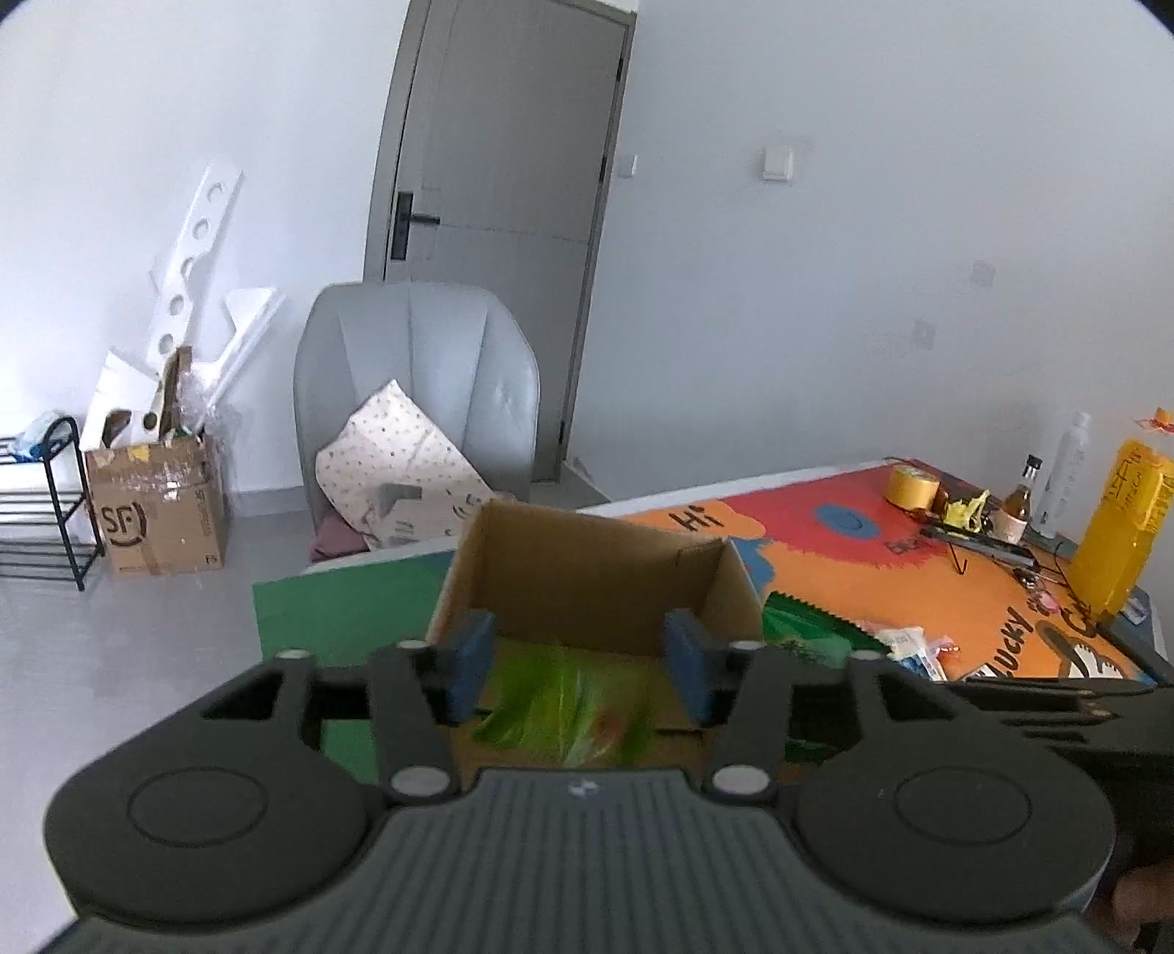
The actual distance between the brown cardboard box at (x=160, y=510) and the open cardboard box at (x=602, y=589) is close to 151.0 centimetres.
